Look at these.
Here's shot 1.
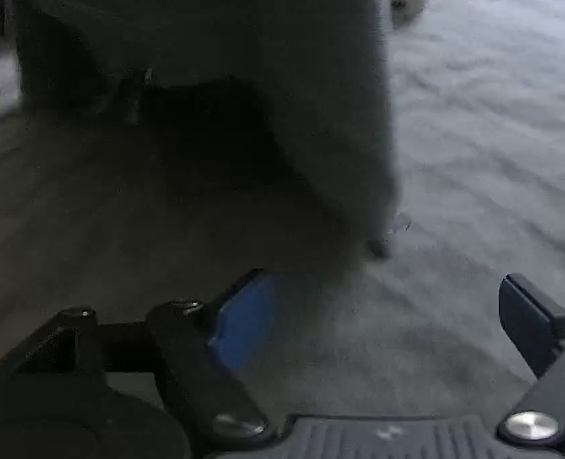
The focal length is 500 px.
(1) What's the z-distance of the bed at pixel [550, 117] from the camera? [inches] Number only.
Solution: 16.4
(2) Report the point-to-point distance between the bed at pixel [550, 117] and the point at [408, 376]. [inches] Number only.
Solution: 12.9
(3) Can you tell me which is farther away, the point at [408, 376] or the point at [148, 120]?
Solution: point at [148, 120]
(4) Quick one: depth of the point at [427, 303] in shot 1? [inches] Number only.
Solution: 9.8
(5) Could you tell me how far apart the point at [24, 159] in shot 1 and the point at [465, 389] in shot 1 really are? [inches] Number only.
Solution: 12.3
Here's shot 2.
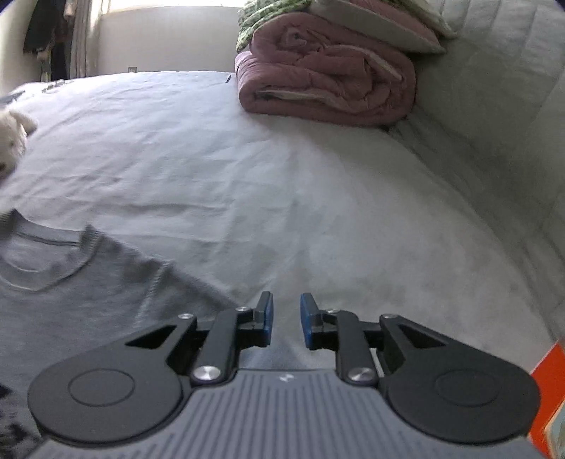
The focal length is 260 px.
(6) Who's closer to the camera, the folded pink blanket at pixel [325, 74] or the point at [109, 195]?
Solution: point at [109, 195]
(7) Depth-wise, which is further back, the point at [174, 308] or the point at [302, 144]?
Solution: point at [302, 144]
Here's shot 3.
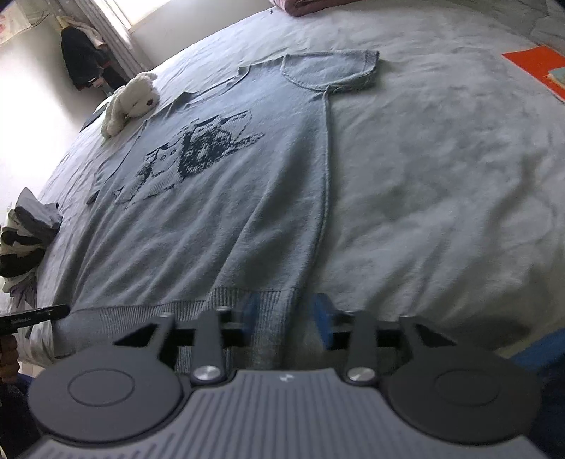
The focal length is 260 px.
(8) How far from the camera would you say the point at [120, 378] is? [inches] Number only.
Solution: 1.9
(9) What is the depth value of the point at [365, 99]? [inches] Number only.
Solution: 10.5
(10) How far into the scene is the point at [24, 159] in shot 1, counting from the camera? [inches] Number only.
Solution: 12.8
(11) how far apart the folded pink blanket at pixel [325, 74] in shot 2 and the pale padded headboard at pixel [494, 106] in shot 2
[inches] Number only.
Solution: 17.4
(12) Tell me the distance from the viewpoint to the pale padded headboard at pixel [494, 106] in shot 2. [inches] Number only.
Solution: 15.6
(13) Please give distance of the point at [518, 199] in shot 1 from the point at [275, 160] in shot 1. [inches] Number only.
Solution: 6.7
